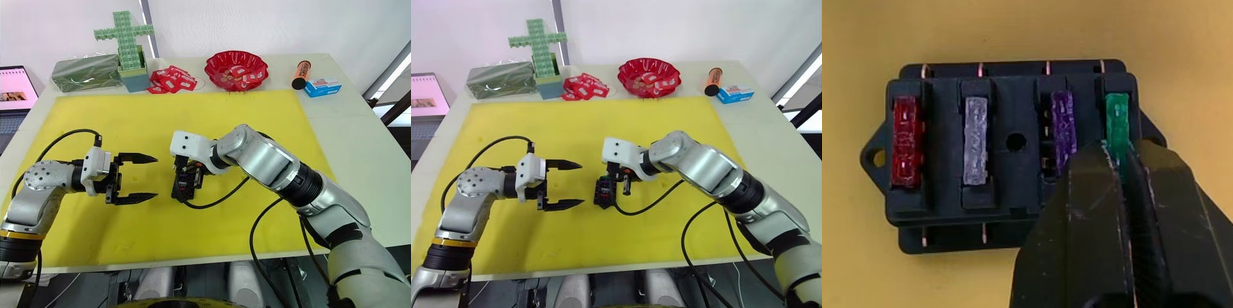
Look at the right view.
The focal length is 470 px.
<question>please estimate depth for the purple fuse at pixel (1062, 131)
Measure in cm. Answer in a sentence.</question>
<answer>From the viewpoint of this photo, the purple fuse at pixel (1062, 131) is 11.5 cm away.</answer>
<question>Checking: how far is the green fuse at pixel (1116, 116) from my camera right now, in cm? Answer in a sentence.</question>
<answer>The camera is separated from the green fuse at pixel (1116, 116) by 11.1 cm.</answer>
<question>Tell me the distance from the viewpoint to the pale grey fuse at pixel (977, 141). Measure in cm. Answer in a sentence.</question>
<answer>The camera sees the pale grey fuse at pixel (977, 141) at a depth of 11.3 cm.</answer>
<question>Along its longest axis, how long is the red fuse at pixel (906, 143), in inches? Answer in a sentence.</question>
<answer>The physical length of the red fuse at pixel (906, 143) comes to roughly 0.9 in.</answer>
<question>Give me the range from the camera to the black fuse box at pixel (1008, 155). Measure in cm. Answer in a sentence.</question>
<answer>Seen from the camera, the black fuse box at pixel (1008, 155) lies at a depth of 11.7 cm.</answer>
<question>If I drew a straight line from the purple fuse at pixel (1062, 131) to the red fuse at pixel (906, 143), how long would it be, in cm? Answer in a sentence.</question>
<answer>The vector from the purple fuse at pixel (1062, 131) to the red fuse at pixel (906, 143) has a length of 3.7 cm.</answer>
